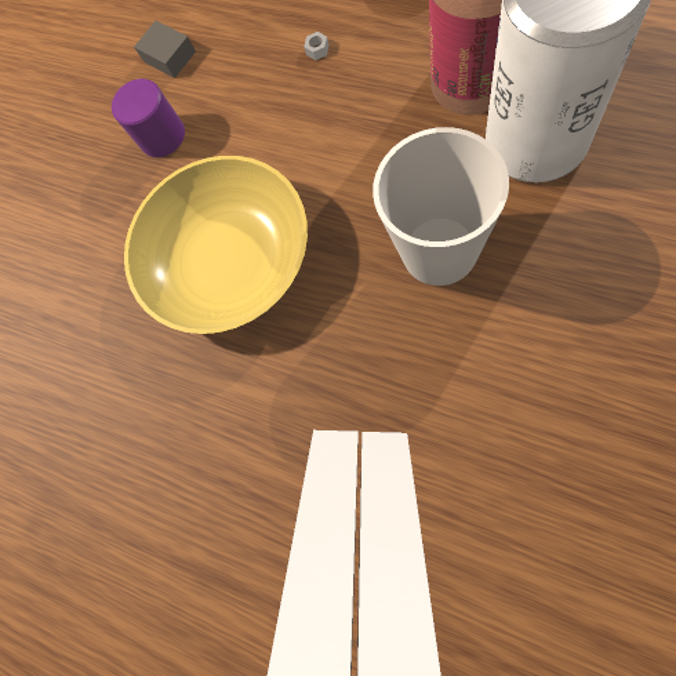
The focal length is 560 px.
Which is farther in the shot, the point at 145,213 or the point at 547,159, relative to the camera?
the point at 145,213

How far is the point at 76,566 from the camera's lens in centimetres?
35.4

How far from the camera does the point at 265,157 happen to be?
414 mm

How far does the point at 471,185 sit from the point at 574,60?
0.082 meters

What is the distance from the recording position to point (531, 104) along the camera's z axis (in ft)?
0.992

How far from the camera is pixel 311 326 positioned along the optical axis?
371mm

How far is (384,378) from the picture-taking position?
353mm

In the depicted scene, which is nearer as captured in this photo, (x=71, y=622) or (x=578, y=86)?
(x=578, y=86)

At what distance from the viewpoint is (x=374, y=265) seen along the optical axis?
1.232 ft

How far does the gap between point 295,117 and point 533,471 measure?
0.969 feet

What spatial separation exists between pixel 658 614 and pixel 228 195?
364mm

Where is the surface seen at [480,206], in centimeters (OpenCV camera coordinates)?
(8.4, -7.7, 33.3)

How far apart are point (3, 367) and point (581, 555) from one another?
1.316 ft

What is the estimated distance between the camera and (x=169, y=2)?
474mm

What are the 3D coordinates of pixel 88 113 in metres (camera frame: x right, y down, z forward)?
(-0.201, -0.181, 0.456)

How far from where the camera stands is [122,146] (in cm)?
44.1

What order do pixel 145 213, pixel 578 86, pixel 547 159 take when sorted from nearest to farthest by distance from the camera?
pixel 578 86 < pixel 547 159 < pixel 145 213

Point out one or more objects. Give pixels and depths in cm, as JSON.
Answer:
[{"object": "bowl", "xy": [215, 244], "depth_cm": 39.7}, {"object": "bottle", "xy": [464, 35], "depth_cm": 33.0}, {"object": "can", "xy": [560, 61], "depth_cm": 26.9}, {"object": "block", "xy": [164, 48], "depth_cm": 43.9}, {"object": "cup", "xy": [440, 200], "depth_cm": 35.5}, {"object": "cylinder", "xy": [148, 117], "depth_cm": 39.2}]
